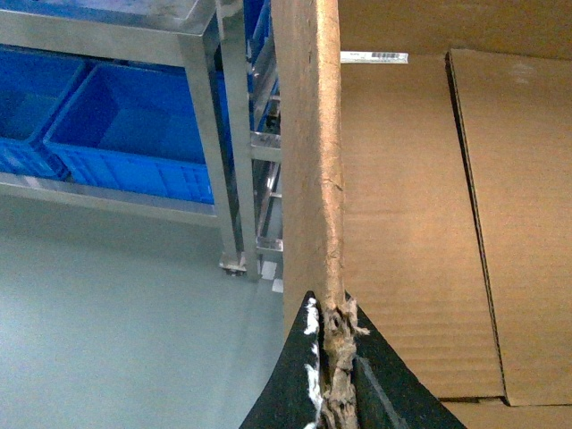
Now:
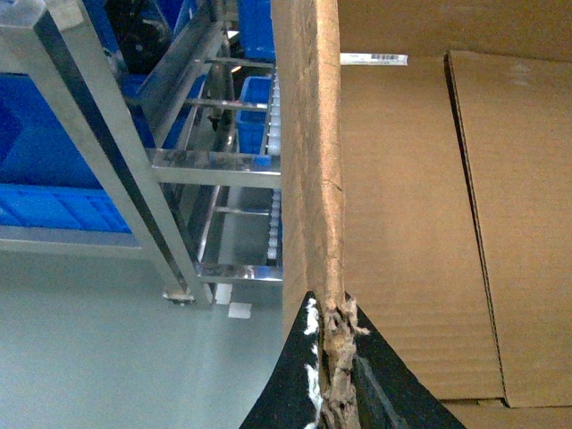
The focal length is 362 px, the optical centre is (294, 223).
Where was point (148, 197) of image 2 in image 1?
[239, 170]
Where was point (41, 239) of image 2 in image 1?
[135, 202]
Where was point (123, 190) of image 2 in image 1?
[220, 163]
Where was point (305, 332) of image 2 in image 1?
on the gripper
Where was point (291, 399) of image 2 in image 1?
on the gripper
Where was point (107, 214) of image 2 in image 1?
[193, 184]
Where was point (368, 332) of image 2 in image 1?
on the gripper
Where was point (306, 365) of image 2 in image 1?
on the gripper
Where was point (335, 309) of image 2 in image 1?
on the gripper
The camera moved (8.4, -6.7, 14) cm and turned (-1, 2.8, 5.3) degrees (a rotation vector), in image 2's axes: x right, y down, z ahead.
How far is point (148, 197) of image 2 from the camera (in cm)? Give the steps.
Match in image 1: (239, 170)
Lens distortion: small
With the camera's turn undone = (239, 170) rotated by (1, -2.8, -5.3) degrees = (216, 169)
Shift in x = 216 - 148 = 68 px
Pixels from centre = 216 - 294 = -78 px
Depth = (focal length × move right - pixels from centre × move ahead) / shift = (362 × 8.4 - (-78) × 14) / 68 = (3040.8 - (-1092)) / 68 = 4132.8 / 68 = 60.8 cm
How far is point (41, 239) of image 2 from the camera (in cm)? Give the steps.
Match in image 1: (135, 202)
Lens distortion: small
With the camera's turn undone = (135, 202) rotated by (1, -2.8, -5.3) degrees = (112, 211)
Shift in x = 112 - 41 = 71 px
Pixels from centre = 112 - 294 = -182 px
Depth = (focal length × move right - pixels from centre × move ahead) / shift = (362 × 8.4 - (-182) × 14) / 71 = (3040.8 - (-2548)) / 71 = 5588.8 / 71 = 78.7 cm
